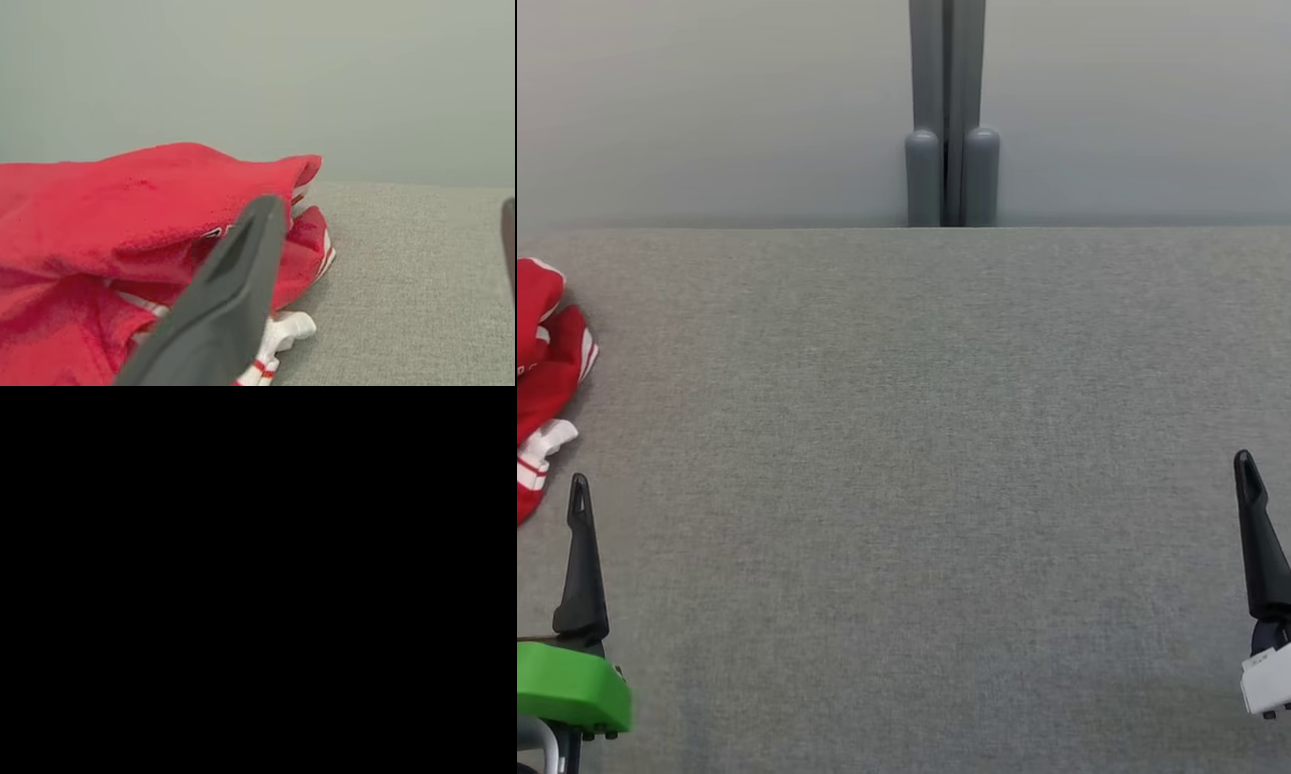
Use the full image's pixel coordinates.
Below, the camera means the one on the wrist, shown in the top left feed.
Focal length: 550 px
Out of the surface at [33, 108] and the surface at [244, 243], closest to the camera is the surface at [244, 243].
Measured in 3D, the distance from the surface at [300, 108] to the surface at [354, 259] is 44.8 centimetres.
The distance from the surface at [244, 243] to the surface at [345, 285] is 26.4 centimetres.
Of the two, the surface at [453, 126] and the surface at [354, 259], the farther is the surface at [453, 126].
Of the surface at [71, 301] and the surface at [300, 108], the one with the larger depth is the surface at [300, 108].
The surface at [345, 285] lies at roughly 34.7 centimetres from the camera.
